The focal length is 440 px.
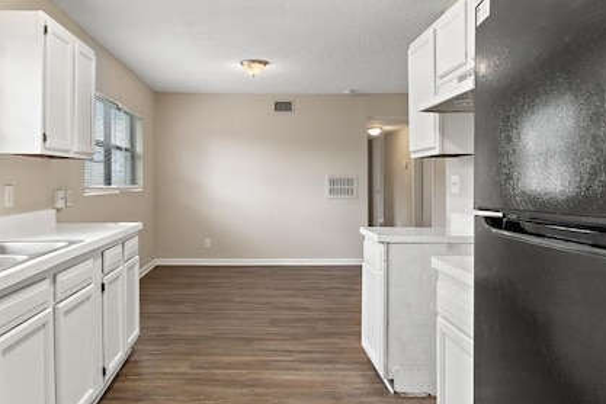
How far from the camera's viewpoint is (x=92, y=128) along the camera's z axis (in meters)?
2.93

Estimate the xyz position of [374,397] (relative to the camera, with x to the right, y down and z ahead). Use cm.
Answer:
(39, 112, 269)

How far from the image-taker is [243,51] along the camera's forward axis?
170 inches

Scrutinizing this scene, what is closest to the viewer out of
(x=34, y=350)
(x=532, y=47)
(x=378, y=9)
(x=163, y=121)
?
(x=532, y=47)

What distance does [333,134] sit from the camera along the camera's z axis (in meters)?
6.69

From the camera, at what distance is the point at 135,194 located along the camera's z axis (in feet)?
17.5

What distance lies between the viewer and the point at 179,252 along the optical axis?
6405 millimetres

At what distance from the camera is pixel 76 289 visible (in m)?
1.98

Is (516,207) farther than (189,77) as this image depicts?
No

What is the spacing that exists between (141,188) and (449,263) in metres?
4.66

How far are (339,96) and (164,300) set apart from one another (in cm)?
389

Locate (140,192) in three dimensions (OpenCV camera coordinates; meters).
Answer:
(-2.11, -0.12, 5.51)

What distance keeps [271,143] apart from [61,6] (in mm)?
3810

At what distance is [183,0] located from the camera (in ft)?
9.91

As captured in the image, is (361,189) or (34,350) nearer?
(34,350)

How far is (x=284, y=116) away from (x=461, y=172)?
12.8 feet

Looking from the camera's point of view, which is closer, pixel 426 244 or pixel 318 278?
pixel 426 244

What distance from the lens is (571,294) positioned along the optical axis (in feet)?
2.36

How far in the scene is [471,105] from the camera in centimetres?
244

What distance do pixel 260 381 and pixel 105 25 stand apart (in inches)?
117

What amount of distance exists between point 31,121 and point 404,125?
619 cm

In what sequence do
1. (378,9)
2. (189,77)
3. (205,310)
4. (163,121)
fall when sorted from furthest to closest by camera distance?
(163,121) → (189,77) → (205,310) → (378,9)

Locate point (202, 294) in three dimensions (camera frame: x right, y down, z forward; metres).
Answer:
(-1.12, 1.02, 4.84)
